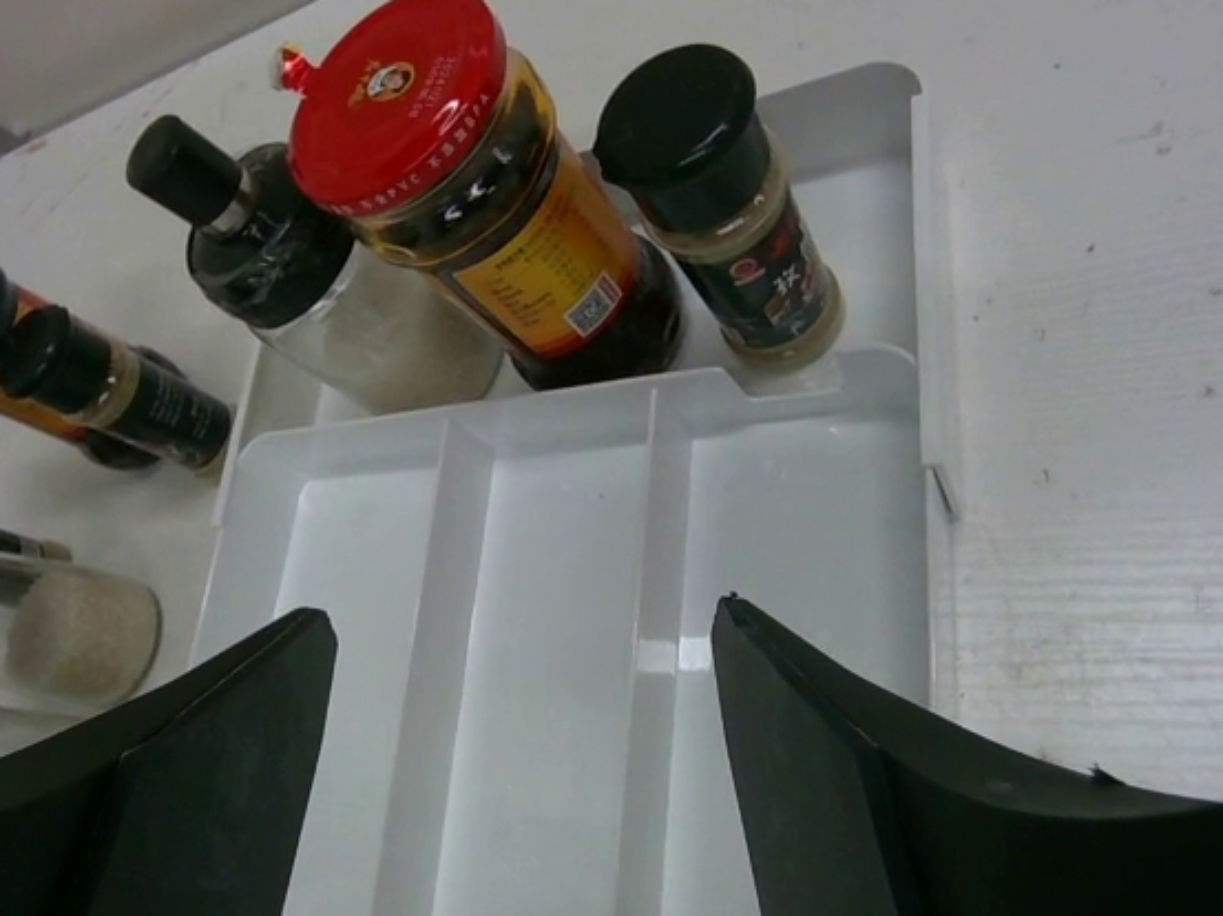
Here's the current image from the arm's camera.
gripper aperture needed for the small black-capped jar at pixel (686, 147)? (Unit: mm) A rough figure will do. about 37 mm
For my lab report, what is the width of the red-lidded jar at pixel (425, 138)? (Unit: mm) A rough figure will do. about 57 mm
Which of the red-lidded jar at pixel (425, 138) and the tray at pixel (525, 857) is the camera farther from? the tray
